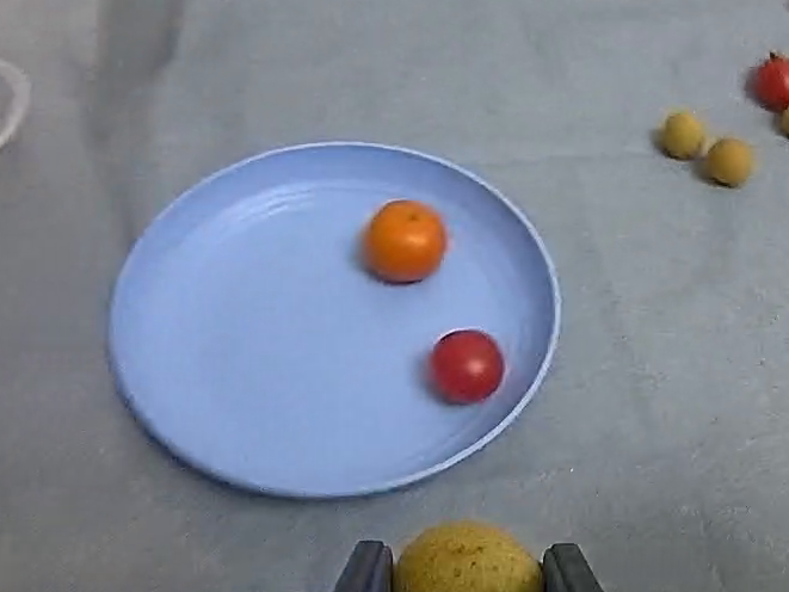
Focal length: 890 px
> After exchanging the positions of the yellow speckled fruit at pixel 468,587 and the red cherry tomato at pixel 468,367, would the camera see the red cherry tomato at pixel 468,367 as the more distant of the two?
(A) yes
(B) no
B
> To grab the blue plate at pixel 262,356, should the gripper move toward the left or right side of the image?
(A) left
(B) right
A
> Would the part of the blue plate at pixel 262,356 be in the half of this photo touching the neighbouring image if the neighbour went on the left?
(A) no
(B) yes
B
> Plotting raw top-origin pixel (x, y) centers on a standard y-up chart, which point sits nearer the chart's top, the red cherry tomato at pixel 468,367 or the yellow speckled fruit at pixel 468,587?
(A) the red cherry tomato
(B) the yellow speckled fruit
B
